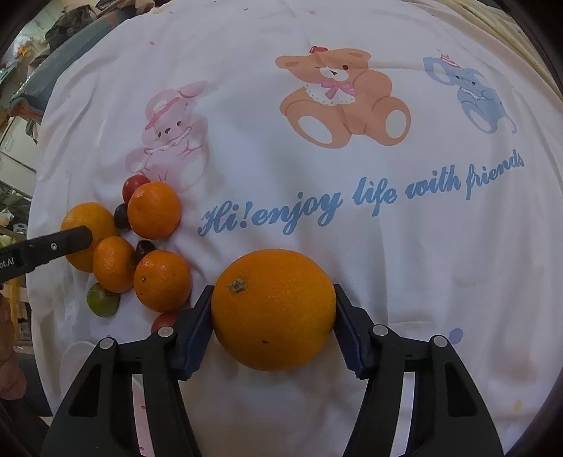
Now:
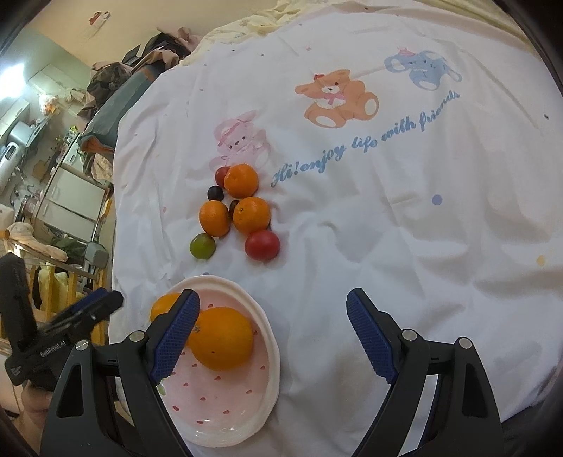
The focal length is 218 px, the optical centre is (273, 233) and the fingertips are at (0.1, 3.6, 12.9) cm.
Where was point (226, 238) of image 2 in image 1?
[131, 295]
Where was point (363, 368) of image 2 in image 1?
out of view
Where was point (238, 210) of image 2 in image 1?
[139, 278]
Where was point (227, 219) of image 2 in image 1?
[131, 269]
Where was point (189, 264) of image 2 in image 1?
[92, 316]
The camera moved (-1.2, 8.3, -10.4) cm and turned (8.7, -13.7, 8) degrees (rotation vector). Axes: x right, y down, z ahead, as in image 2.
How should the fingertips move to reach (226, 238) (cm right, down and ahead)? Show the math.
In image 1: (131, 295)
Lens distortion: too large to triangulate
Depth by eye ≈ 26.2 cm
Right of the camera = (x - centre x) × depth / focal length = (226 - 273) × 26.2 / 218 = -5.6 cm
Down from the camera = (y - centre y) × depth / focal length = (238 - 233) × 26.2 / 218 = 0.6 cm
Offset = (right, down, depth) - fingertips = (-5.6, 0.6, 26.2) - (0.1, 3.6, 12.9) = (-5.7, -3.0, 13.3) cm
Between the fingers? no
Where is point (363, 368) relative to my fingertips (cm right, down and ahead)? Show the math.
In image 1: out of view, so can't triangulate
Depth by eye ≈ 13.2 cm
Right of the camera ≈ 6.9 cm
Down from the camera ≈ 10.3 cm
Offset = (right, down, depth) - fingertips = (6.9, 10.3, 13.2) - (0.1, 3.6, 12.9) = (6.8, 6.7, 0.3) cm
Between the fingers? no
